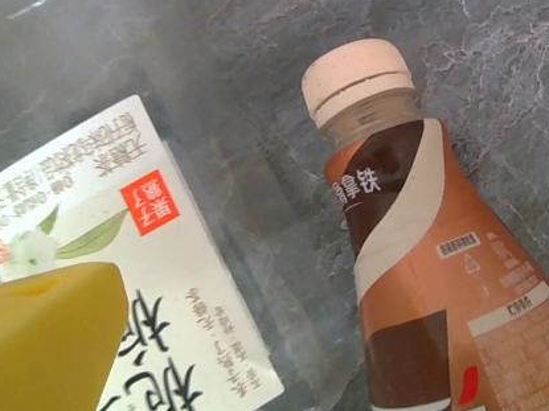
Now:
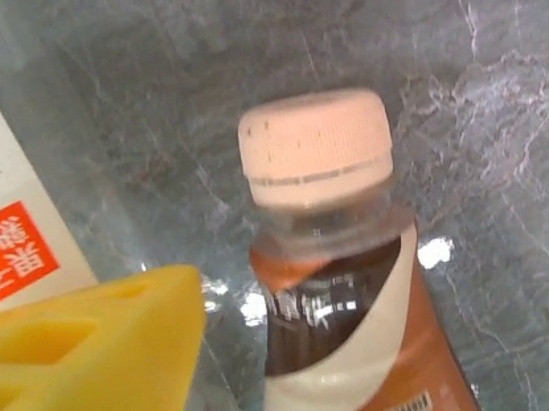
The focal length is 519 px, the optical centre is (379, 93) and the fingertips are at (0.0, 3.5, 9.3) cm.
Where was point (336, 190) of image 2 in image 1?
[366, 93]
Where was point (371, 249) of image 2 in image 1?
[399, 125]
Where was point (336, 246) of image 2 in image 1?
[374, 128]
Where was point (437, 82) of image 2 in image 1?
[447, 44]
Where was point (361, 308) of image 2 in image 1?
[404, 170]
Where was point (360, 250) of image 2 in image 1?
[391, 126]
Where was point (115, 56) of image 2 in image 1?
[225, 83]
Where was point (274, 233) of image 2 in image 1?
[334, 144]
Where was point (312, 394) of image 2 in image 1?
[381, 246]
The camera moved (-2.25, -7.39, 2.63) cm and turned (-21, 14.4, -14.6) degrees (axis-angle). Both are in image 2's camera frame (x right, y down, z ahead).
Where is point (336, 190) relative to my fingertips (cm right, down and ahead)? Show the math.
In image 1: (366, 93)
Lens distortion: small
With the camera's turn undone = (366, 93) rotated by (21, -14.4, 14.6) degrees = (253, -131)
Shift in y = -131 − 190 = -321 px
Pixels from centre = -131 − 93 = -224 px
Depth = (focal length × move down − pixels from centre × move ahead) / shift = (519 × (-7.39) − (-224) × 2.63) / (-321) = (-3835.41 − (-589.12)) / (-321) = -3246.29 / (-321) = 10.1 cm
Right of the camera = (x − centre x) × depth / focal length = (336 − 379) × 10.1 / 519 = -0.8 cm
Down from the camera = (y − centre y) × depth / focal length = (190 − 93) × 10.1 / 519 = 1.9 cm
From the fingertips = (right, down, depth) − fingertips = (-0.8, 1.9, 10.1) − (0.0, 3.5, 9.3) = (-0.8, -1.6, 0.8) cm
Between the fingers? maybe
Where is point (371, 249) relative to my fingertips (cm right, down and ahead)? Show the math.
In image 1: (399, 125)
Lens distortion: small
With the camera's turn undone = (399, 125) rotated by (21, -14.4, 14.6) degrees = (281, -84)
Shift in y = -84 − 249 = -333 px
Pixels from centre = -84 − 93 = -177 px
Depth = (focal length × move down − pixels from centre × move ahead) / shift = (519 × (-7.39) − (-177) × 2.63) / (-333) = (-3835.41 − (-465.51)) / (-333) = -3369.9 / (-333) = 10.1 cm
Right of the camera = (x − centre x) × depth / focal length = (371 − 379) × 10.1 / 519 = -0.2 cm
Down from the camera = (y − centre y) × depth / focal length = (249 − 93) × 10.1 / 519 = 3.0 cm
From the fingertips = (right, down, depth) − fingertips = (-0.2, 3.0, 10.1) − (0.0, 3.5, 9.3) = (-0.2, -0.5, 0.8) cm
Between the fingers? maybe
